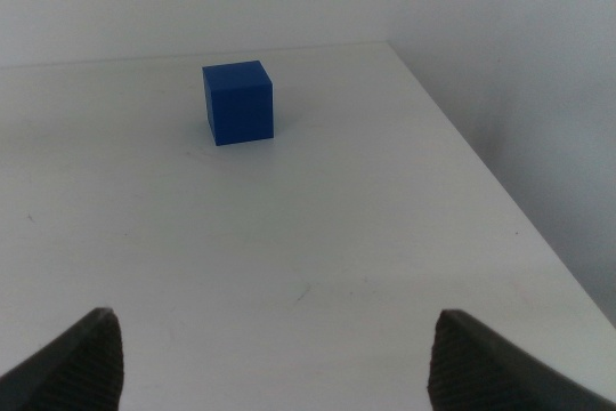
How far should I advance the hand so its fingertips are level with the blue cube?
Options: 66 cm | 33 cm
Answer:
33 cm
Say whether the blue cube is left of the gripper.
Options: Yes | No
Answer:
Yes
